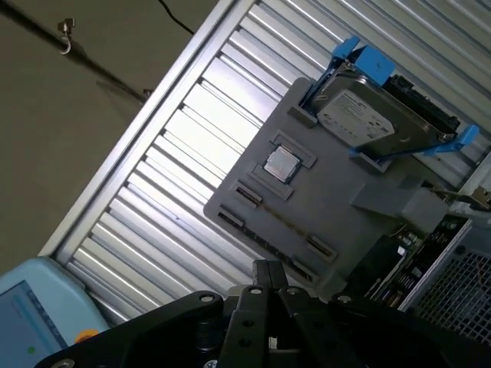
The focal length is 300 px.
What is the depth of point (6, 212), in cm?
117.3
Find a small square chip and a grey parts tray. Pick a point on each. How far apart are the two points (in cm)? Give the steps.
Small square chip: pixel (281, 162), depth ≈ 35.7 cm
Grey parts tray: pixel (330, 215), depth ≈ 37.1 cm
Difference in the image plane ≈ 8.8 cm
Depth difference = 37.1 - 35.7 = 1.4 cm
Straight-line distance = sqrt(difference in the image plane^2 + depth difference^2) = sqrt(8.8^2 + 1.4^2) = 8.9 cm
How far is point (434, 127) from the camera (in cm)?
22.1
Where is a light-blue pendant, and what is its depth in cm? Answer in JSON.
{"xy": [31, 314], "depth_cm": 35.4}
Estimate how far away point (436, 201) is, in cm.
23.3
